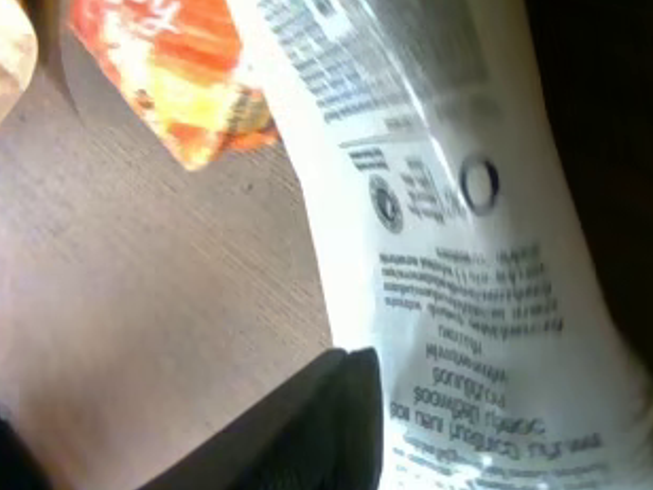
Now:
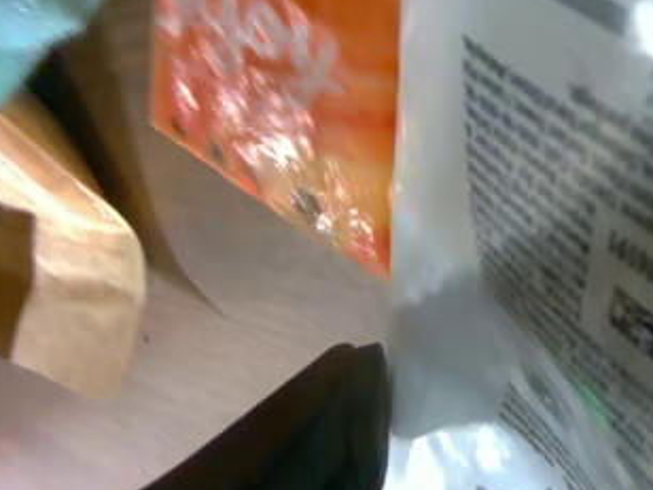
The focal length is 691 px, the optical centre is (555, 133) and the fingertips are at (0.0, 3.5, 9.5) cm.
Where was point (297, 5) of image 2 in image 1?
out of view
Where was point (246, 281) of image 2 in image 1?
[107, 108]
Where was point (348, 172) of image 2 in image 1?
[173, 85]
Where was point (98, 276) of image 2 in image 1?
out of view
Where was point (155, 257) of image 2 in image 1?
[48, 61]
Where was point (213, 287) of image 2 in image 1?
[83, 102]
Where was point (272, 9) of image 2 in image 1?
out of view
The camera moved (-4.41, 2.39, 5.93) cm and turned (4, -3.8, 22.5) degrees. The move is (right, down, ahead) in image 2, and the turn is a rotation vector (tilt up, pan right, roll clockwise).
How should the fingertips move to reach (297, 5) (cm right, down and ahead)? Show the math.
In image 1: out of view, so can't triangulate
Estimated depth ≈ 8.5 cm
Right of the camera = (x - centre x) * depth / focal length = (297 - 555) * 8.5 / 691 = -3.2 cm
Down from the camera = (y - centre y) * depth / focal length = (5 - 133) * 8.5 / 691 = -1.6 cm
Offset = (right, down, depth) - fingertips = (-3.2, -1.6, 8.5) - (0.0, 3.5, 9.5) = (-3.2, -5.1, -1.0) cm
Between the fingers? no
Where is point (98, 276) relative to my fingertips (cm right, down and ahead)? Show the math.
In image 1: out of view, so can't triangulate
Estimated depth ≈ 19.5 cm
Right of the camera ≈ -13.1 cm
Down from the camera ≈ 4.1 cm
Offset = (right, down, depth) - fingertips = (-13.1, 4.1, 19.5) - (0.0, 3.5, 9.5) = (-13.1, 0.6, 10.0) cm
Between the fingers? no
